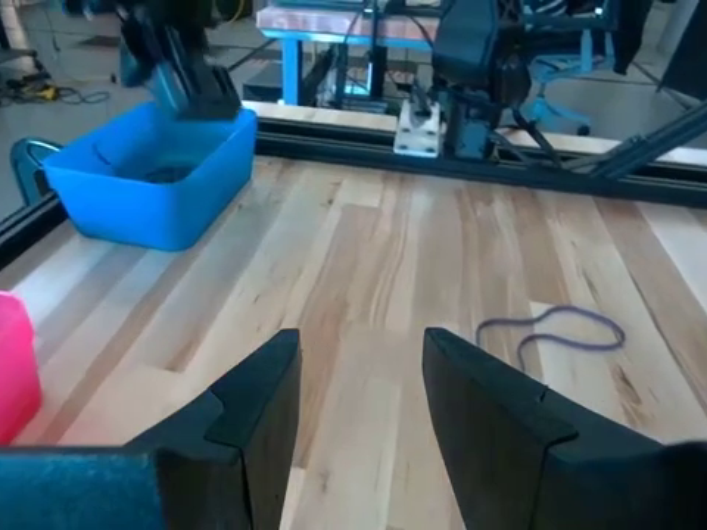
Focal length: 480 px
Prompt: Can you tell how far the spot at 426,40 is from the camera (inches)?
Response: around 56.1 inches

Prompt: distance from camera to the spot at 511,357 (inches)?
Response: around 12.8 inches

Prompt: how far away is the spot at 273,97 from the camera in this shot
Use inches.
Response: around 80.2 inches

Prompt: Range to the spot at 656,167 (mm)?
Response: around 549 millimeters

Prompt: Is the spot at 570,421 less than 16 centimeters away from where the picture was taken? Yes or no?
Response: yes

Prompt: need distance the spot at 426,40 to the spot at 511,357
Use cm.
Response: around 132.3 centimeters

